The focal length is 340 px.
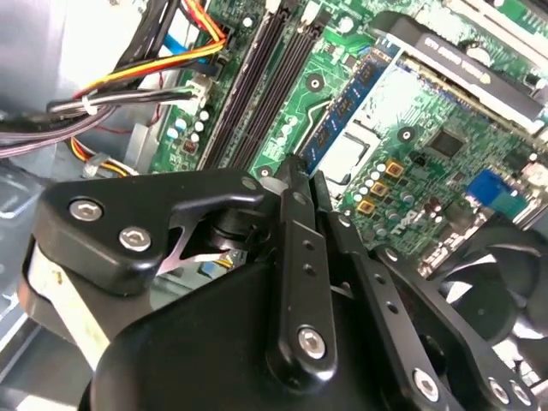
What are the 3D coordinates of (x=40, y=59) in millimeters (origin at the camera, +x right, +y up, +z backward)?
(-168, 103, -242)

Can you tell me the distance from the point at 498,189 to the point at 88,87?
267mm

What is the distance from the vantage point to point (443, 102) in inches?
8.93

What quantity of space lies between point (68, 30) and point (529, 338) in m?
0.336

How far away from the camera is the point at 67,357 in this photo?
0.232 m

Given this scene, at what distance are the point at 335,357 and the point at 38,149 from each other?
7.87 inches

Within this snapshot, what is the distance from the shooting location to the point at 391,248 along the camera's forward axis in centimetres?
12.7

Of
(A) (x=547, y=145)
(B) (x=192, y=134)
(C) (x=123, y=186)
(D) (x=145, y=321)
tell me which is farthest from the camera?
(B) (x=192, y=134)

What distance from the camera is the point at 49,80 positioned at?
24.9 centimetres

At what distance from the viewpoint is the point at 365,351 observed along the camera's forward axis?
79mm

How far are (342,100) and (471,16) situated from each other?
0.336ft

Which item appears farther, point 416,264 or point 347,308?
point 416,264

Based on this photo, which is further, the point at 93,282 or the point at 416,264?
the point at 416,264

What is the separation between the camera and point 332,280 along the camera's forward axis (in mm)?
107

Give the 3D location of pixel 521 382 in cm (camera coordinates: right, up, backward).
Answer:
(6.5, -4.7, -8.7)

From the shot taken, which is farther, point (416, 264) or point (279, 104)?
point (416, 264)

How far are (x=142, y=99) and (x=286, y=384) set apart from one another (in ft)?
0.562

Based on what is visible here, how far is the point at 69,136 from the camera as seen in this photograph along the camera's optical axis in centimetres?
19.3

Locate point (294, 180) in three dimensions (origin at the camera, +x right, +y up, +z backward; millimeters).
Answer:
(9, 9, -142)

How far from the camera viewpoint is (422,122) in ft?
0.772

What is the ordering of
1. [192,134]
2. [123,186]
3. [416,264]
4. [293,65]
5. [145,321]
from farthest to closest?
1. [416,264]
2. [192,134]
3. [293,65]
4. [123,186]
5. [145,321]

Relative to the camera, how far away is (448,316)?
101mm

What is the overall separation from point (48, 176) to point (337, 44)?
0.197 m
